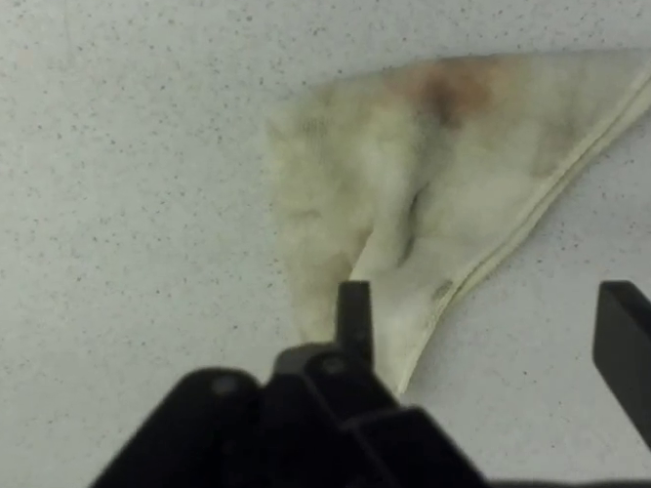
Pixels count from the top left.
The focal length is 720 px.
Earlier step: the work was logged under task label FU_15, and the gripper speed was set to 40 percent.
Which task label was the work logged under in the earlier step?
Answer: Task label FU_15
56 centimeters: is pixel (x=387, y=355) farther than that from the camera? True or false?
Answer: False.
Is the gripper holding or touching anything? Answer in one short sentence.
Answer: One finger is at the edge of the stained cloth, but the jaws are open and not gripping it.
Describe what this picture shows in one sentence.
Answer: A stained, off-white cloth lies on a pale speckled surface, with the dark fingers of a gripper at the bottom and right of the view.
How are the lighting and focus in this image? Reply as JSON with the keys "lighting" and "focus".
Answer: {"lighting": "dim and uneven", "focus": "slightly soft"}
